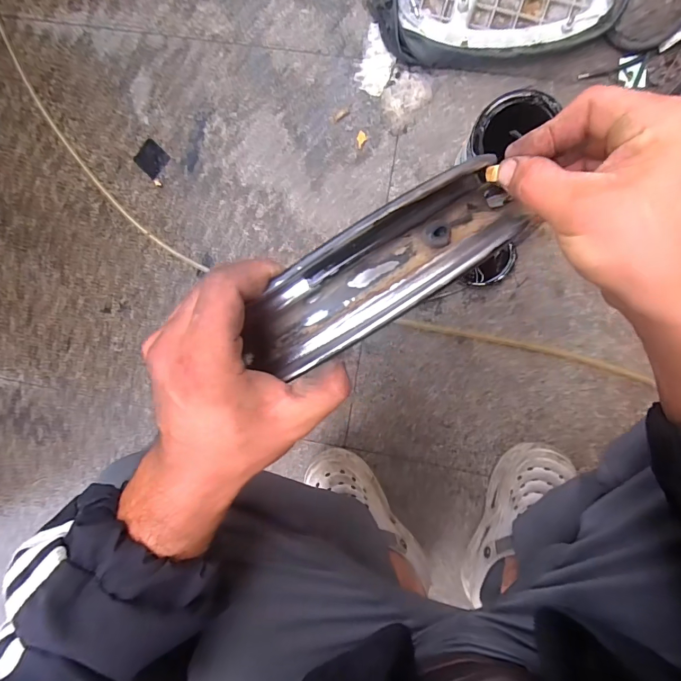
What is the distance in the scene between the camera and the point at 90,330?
70.9 cm

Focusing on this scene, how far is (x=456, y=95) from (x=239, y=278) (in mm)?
551

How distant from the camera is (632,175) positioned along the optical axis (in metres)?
0.191

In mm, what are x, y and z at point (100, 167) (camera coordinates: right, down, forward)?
(-394, -285, 661)

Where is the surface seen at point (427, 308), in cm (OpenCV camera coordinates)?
(13.8, -5.0, 63.9)

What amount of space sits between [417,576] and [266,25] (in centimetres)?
86.0

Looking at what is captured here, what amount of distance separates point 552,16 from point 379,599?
2.482 ft

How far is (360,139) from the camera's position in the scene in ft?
1.977

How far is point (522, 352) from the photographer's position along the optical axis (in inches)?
24.86

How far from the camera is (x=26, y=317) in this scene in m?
0.723

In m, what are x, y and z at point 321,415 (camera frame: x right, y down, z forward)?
(-0.010, 0.040, 0.216)

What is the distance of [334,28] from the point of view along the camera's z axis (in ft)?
1.920

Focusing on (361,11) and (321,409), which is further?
(361,11)

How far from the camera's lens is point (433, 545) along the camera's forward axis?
2.312ft

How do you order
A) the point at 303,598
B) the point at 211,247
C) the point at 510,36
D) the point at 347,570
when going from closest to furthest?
the point at 303,598
the point at 347,570
the point at 510,36
the point at 211,247

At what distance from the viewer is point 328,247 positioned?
204mm

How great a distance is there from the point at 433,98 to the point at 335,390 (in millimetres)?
547

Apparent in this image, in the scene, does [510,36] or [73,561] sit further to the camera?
[510,36]

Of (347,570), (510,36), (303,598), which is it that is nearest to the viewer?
(303,598)

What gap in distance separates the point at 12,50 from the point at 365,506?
924mm

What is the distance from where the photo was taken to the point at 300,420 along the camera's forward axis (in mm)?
214

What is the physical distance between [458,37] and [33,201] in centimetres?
72.4

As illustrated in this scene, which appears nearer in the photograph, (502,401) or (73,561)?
(73,561)
